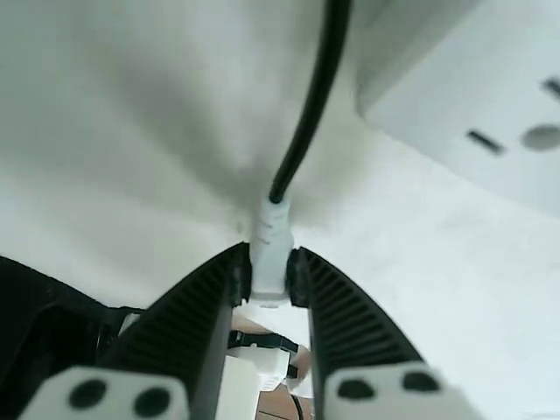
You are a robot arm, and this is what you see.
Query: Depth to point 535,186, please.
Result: approx. 7 cm
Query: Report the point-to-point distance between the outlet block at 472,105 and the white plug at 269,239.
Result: approx. 7 cm
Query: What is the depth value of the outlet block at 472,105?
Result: approx. 6 cm
